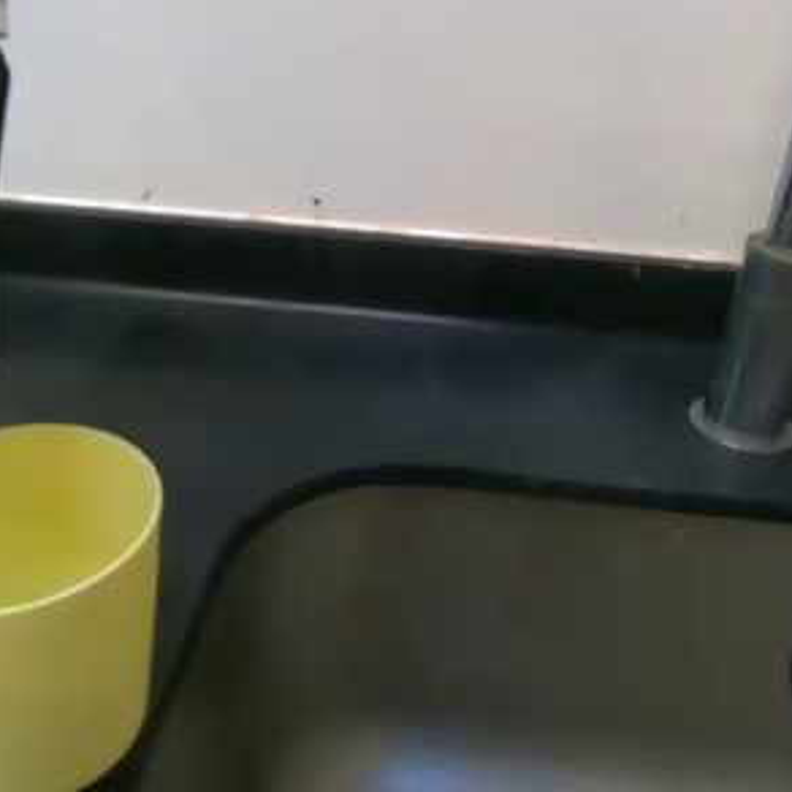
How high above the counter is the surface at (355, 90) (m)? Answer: 0.118 m
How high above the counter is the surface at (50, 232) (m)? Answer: 0.030 m
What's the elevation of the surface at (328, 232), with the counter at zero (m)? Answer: 0.042 m
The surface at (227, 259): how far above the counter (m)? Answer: 0.022 m
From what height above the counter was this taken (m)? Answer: 0.239 m
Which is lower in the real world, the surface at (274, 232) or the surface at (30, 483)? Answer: the surface at (274, 232)
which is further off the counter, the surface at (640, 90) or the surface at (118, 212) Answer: the surface at (640, 90)
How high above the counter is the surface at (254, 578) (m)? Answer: 0.000 m
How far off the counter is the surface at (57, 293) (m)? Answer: 0.000 m
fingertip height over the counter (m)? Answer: 0.165 m
